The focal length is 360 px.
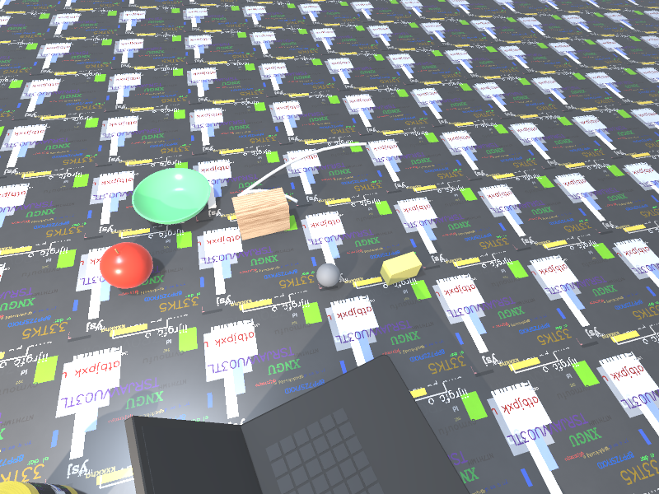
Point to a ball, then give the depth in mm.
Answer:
[328,274], 583 mm

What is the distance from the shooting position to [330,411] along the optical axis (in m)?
0.486

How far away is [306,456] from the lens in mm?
453

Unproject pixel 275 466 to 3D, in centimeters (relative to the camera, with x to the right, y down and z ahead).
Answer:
(-6.7, 27.2, 44.5)

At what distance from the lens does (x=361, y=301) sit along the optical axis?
0.599 m

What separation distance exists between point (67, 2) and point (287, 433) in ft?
4.887

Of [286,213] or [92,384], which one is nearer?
[92,384]

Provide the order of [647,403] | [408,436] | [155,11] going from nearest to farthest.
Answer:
[408,436], [647,403], [155,11]

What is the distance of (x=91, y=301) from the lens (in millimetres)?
571

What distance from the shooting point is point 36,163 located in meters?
0.740

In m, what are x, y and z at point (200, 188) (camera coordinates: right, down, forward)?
(-0.252, -0.115, 0.704)

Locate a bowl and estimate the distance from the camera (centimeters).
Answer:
[171,195], 70.6 centimeters

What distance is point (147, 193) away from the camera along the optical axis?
2.247 feet

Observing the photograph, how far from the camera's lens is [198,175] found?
2.300 ft

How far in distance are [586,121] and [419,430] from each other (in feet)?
3.049

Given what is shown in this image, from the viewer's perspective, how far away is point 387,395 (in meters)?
0.503

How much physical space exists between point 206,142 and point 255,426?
606mm

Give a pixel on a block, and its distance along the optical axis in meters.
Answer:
(262, 213), 0.619 meters

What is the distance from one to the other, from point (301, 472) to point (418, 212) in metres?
0.494

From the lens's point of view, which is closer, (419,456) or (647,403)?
(419,456)
